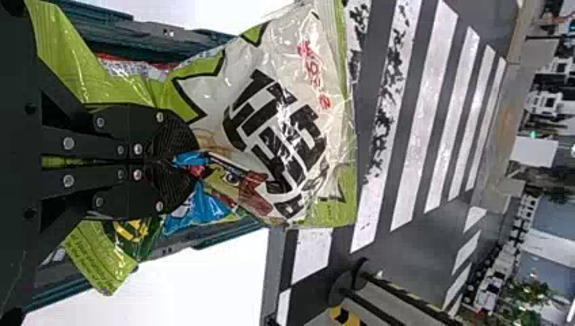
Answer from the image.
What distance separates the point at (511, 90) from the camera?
Around 551.5 centimeters.
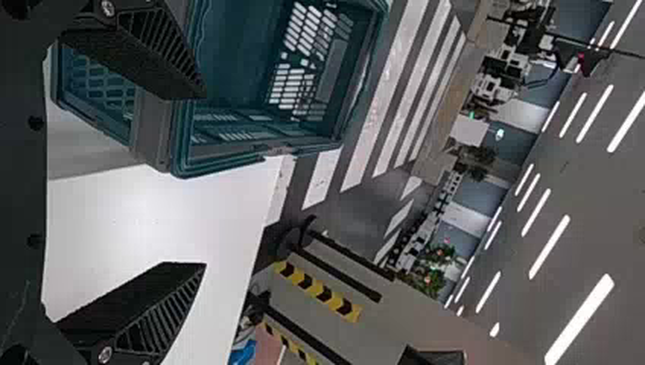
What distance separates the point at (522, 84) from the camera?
Around 888.5 centimeters.
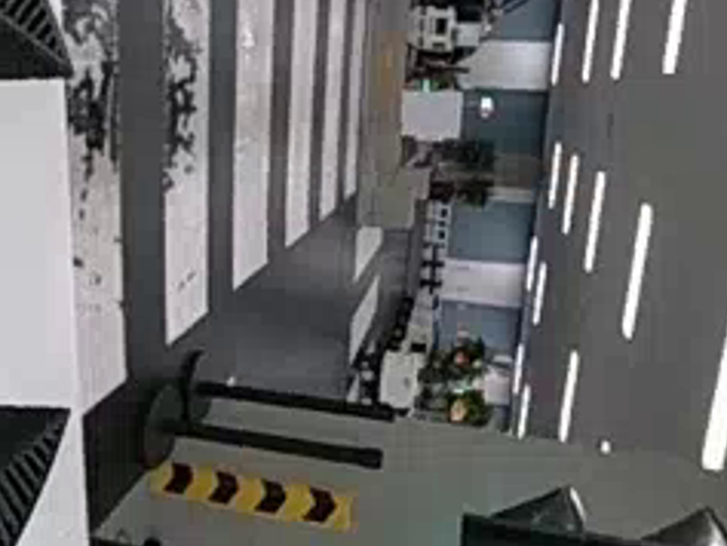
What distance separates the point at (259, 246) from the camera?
Around 361.6 centimeters.
